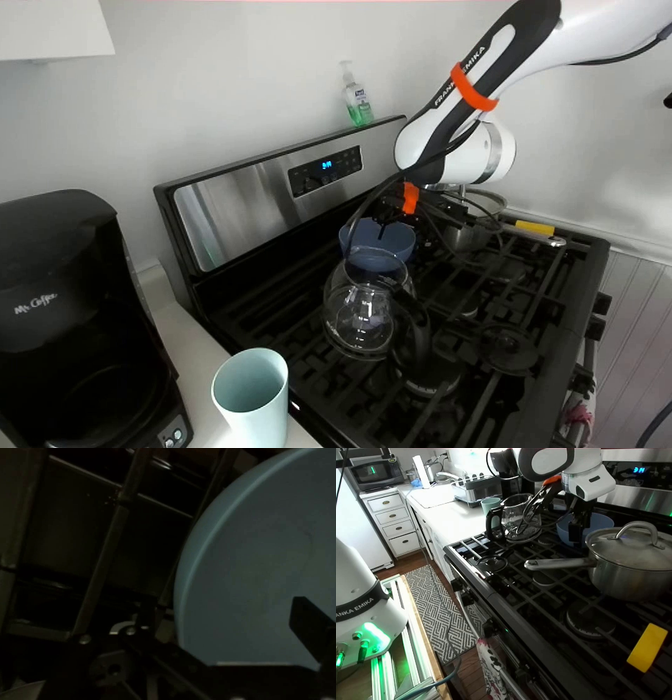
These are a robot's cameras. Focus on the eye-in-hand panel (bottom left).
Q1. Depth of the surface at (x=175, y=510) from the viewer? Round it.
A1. 21 cm

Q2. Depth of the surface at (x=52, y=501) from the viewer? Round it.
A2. 18 cm

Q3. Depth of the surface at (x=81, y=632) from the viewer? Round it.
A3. 19 cm

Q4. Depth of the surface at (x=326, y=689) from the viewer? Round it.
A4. 7 cm

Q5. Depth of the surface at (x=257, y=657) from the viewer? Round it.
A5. 21 cm

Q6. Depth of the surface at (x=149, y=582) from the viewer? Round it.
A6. 23 cm

